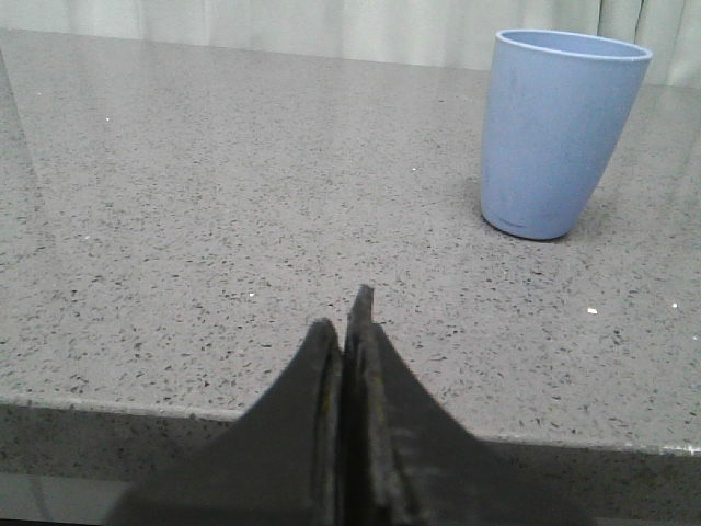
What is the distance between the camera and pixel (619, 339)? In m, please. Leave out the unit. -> 0.239
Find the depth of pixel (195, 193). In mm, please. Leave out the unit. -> 337
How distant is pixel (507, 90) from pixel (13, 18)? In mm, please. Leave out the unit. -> 747
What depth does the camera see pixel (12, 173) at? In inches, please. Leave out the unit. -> 13.4
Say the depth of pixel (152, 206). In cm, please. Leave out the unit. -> 31.6
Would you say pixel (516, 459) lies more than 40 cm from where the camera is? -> no
